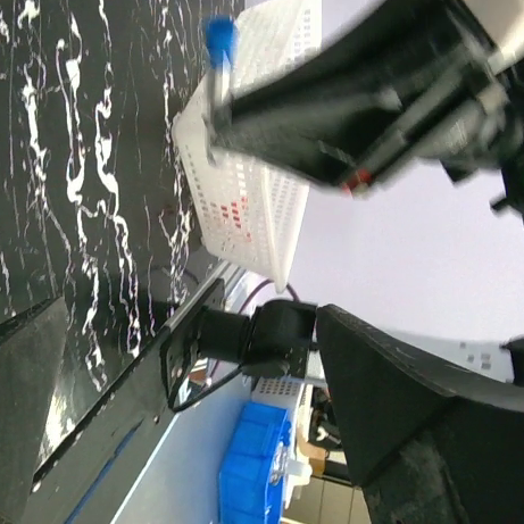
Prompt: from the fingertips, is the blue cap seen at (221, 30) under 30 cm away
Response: yes

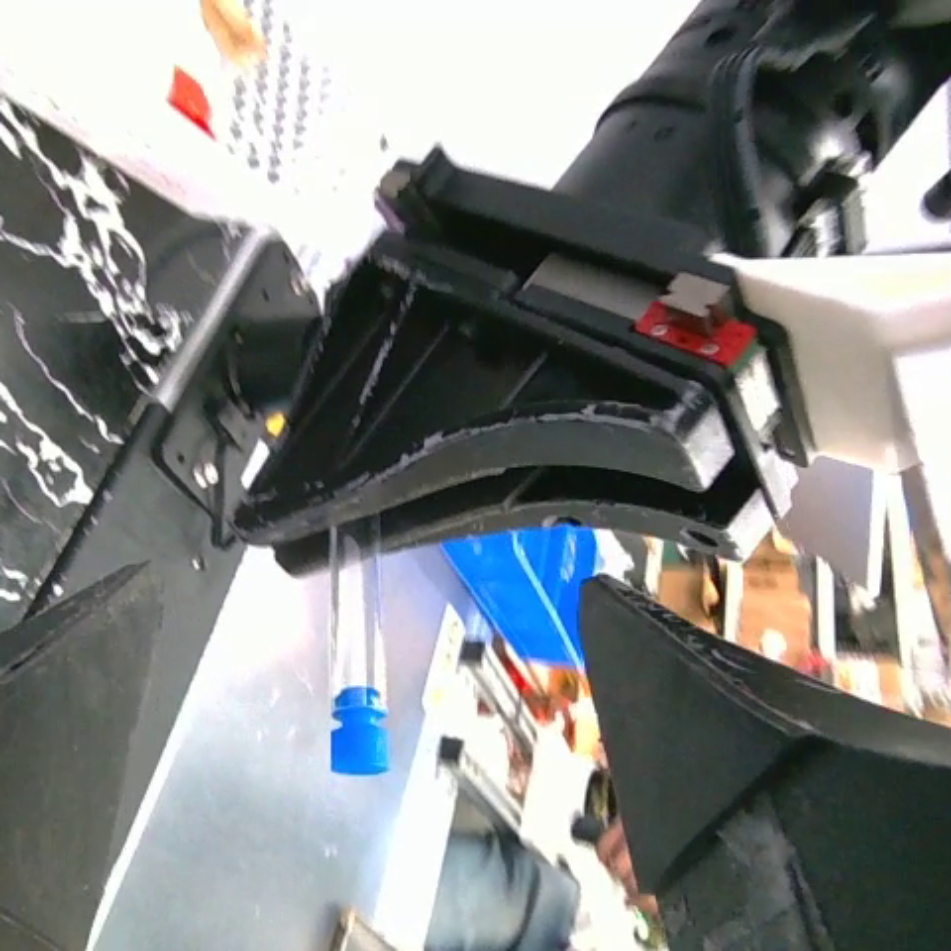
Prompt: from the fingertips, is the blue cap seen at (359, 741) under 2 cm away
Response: no

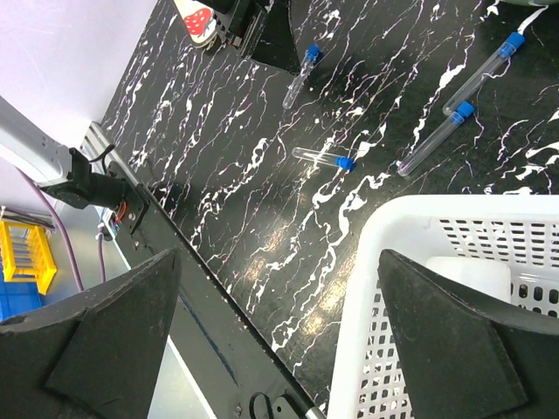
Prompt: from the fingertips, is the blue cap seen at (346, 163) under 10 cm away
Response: no

